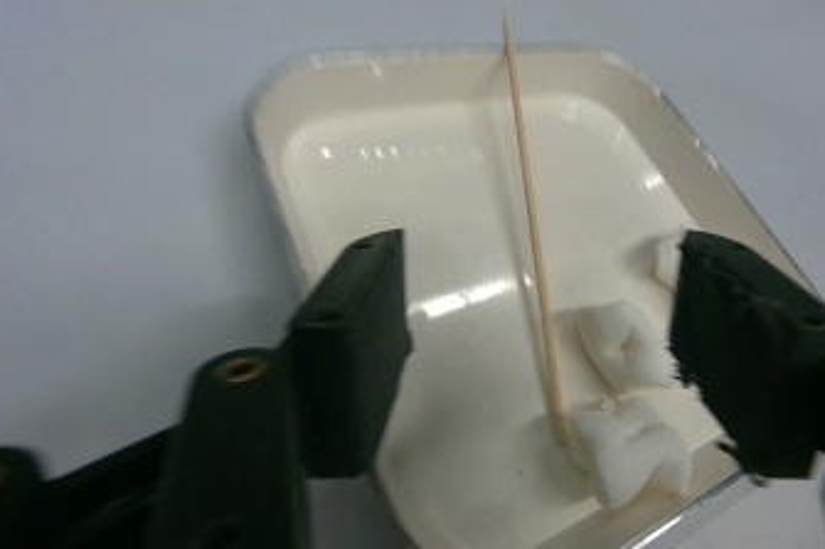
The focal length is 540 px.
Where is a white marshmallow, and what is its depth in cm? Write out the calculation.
Pixel: (629, 449)
Edge pixels: (574, 461), (680, 438)
Size in the image = sqrt((680 - 574)^2 + (461 - 438)^2) = 108 px
Real size: about 2.6 cm
Distance = focal length * real size / size in the image = 540 * 2.6 / 108 = 13.0 cm
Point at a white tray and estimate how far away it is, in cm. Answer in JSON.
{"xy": [385, 129], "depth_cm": 17.4}
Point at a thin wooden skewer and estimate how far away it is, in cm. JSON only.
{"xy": [560, 424], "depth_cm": 13.7}
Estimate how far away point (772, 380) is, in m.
0.07
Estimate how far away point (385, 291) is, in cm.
8.7
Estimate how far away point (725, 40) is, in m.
0.29
